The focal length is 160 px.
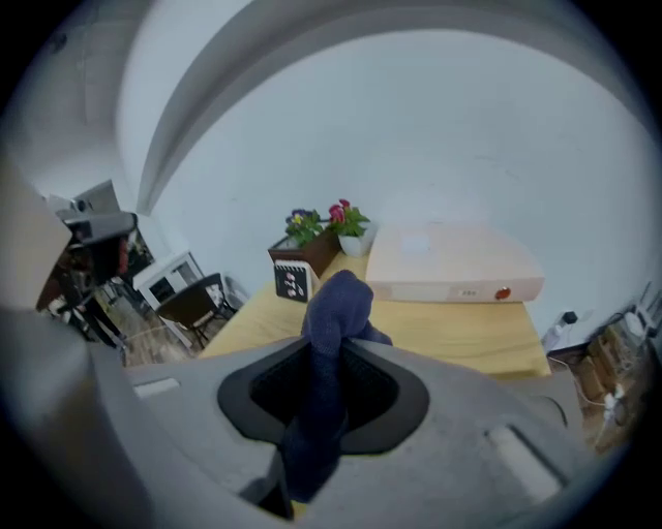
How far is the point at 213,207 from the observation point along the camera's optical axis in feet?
2.324

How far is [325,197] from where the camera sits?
0.466m

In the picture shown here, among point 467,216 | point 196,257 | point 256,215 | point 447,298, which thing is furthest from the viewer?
point 196,257

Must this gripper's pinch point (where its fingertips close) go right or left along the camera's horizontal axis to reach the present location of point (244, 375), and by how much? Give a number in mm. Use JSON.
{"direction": "left", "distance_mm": 28}

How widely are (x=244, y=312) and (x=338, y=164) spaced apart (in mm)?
467

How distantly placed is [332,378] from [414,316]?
0.678 feet

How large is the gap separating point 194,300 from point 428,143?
1.284m

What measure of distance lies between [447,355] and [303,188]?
1.770ft

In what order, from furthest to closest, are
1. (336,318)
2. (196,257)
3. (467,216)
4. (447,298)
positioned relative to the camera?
(196,257)
(467,216)
(447,298)
(336,318)

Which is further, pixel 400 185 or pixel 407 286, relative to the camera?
pixel 400 185

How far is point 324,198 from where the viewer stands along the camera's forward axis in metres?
0.470

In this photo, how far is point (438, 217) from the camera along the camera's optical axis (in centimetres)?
36.5

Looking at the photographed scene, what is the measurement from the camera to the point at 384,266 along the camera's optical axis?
271mm

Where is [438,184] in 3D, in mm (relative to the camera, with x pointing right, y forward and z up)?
(277, 325, 196)

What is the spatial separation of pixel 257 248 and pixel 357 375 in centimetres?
76.1

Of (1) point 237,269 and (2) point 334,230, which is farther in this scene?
(1) point 237,269

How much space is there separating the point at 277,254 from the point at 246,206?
39.2 centimetres

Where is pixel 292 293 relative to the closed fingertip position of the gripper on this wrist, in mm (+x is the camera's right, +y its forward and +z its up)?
(-77, 243, -21)

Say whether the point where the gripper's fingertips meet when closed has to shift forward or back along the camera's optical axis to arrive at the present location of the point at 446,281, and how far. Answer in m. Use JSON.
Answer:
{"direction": "forward", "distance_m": 0.097}

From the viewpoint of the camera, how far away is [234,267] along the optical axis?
0.928 m

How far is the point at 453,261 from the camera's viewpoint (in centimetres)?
22.6

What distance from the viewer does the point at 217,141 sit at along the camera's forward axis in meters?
0.479

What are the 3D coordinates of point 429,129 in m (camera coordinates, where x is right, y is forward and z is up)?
(0.239, 0.264, 0.313)

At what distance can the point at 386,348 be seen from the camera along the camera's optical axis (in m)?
0.083

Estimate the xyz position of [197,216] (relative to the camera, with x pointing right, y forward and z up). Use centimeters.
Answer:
(-86.5, 82.7, 29.8)

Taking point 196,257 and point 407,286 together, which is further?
point 196,257

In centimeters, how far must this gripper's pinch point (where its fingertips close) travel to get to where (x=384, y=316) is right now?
18.6
